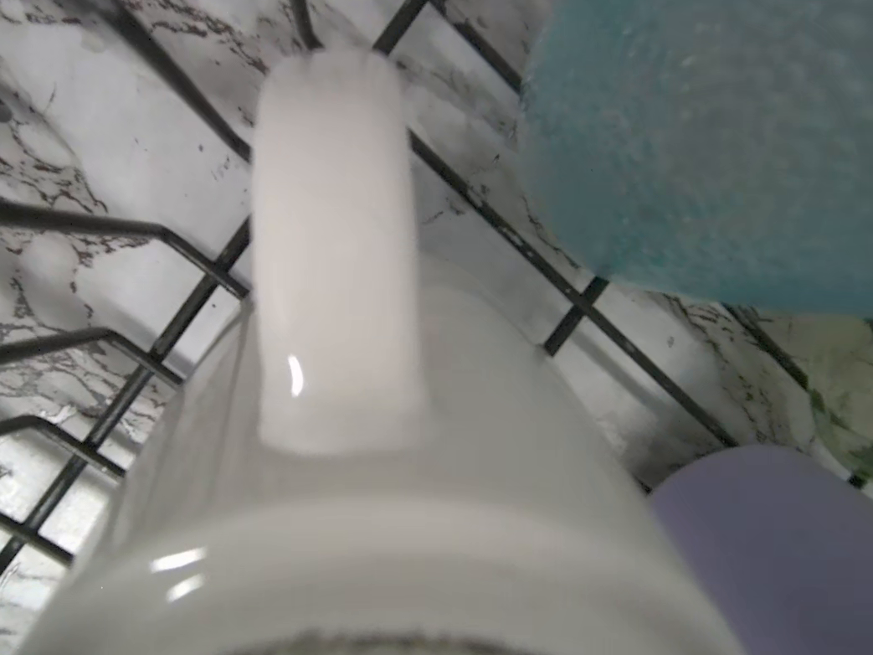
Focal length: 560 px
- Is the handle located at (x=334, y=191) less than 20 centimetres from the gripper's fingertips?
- Yep
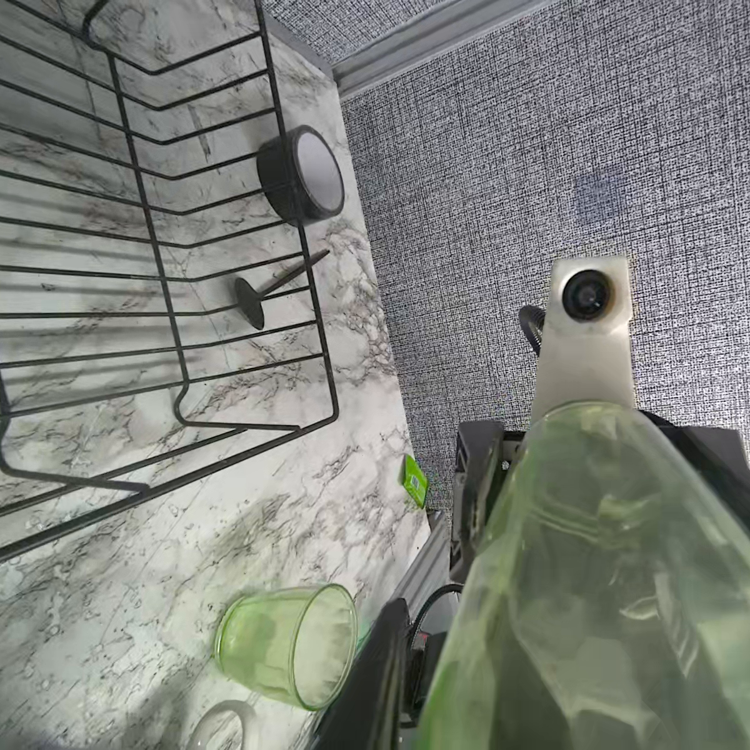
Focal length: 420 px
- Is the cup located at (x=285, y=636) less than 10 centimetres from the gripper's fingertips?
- Nope
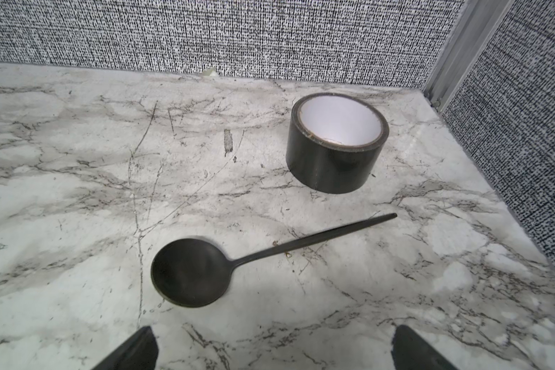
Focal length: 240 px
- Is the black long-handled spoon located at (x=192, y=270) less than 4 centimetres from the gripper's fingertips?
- Nope
